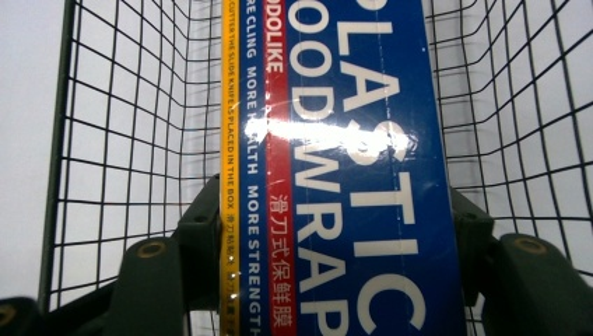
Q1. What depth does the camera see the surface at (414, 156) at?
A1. 0.063 meters

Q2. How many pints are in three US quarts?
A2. There are six pints in three US quarts.

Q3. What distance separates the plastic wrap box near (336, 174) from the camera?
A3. 0.062 meters

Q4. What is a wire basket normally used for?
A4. Holding or storing items

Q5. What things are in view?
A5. A boxed product, a black wire basket, gripper fingers

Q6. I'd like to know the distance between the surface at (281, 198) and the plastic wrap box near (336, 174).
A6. 0.012 meters

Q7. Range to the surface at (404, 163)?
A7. 0.062 meters

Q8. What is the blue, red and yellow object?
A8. It is a box of plastic food wrap.

